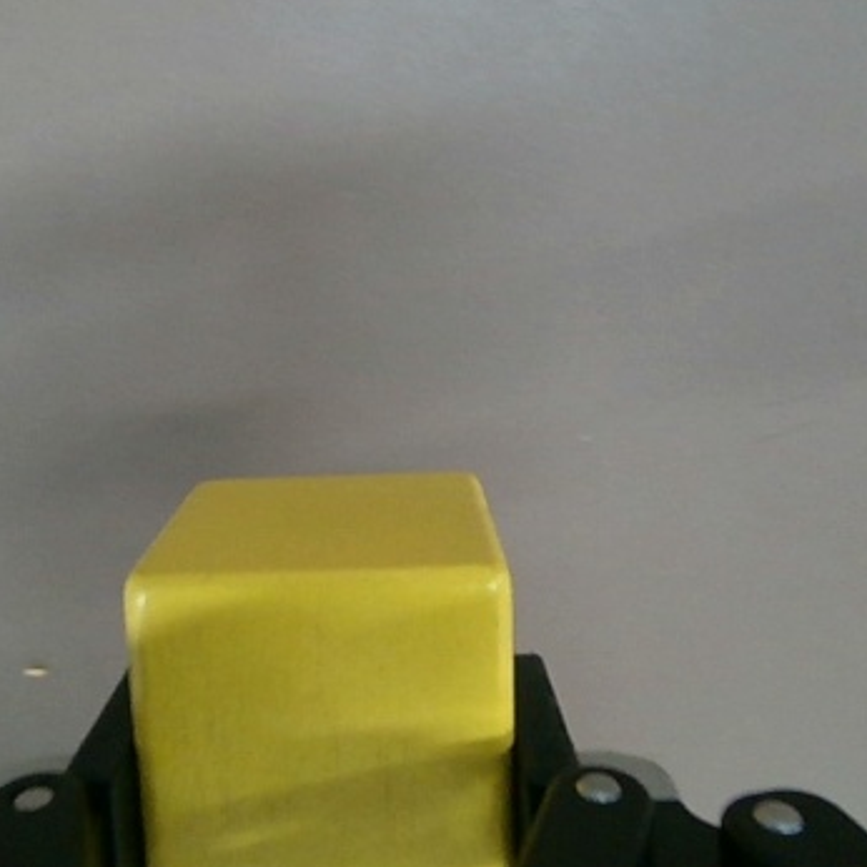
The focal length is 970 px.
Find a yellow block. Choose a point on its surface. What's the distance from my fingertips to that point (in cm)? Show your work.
Where the fingertips would meet: pixel (338, 700), depth: about 16.4 cm
Yellow block: pixel (321, 620), depth: about 12.1 cm
Forward = object depth - fingertip depth = 12.1 - 16.4 = -4.3 cm
Right of the fingertips: about 0.1 cm
Down from the fingertips: about -2.6 cm
Distance = sqrt(forward^2 + right^2 + down^2) = sqrt((-4.3)^2 + 0.1^2 + (-2.6)^2) = 5.0 cm
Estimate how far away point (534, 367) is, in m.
0.30
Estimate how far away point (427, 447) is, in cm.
31.1
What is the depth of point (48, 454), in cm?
30.9
